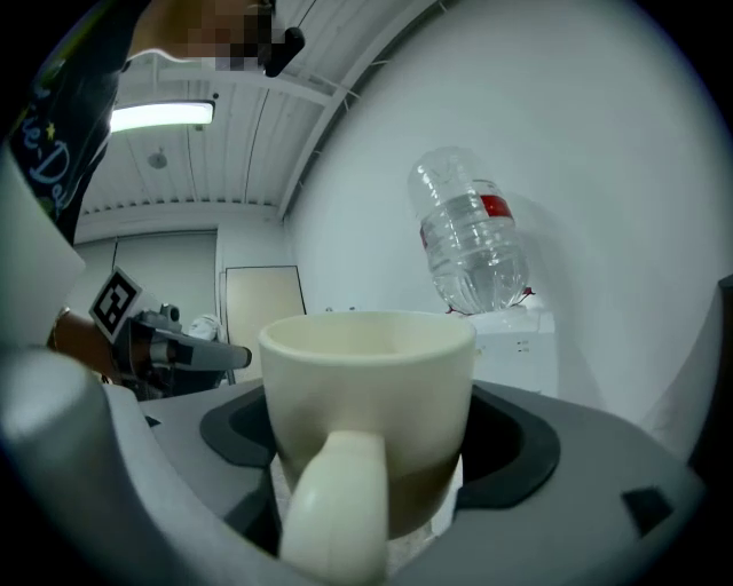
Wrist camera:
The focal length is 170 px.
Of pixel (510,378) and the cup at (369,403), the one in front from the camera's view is the cup at (369,403).
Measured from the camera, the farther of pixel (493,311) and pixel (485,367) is pixel (493,311).
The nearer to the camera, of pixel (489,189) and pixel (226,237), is pixel (489,189).
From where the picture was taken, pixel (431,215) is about 0.363 m away.
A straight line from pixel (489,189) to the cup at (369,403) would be 0.432 m long.
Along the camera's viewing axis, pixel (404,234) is 0.768 m out.
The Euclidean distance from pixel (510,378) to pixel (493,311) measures 0.138 m.
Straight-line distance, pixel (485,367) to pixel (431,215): 0.330 m.
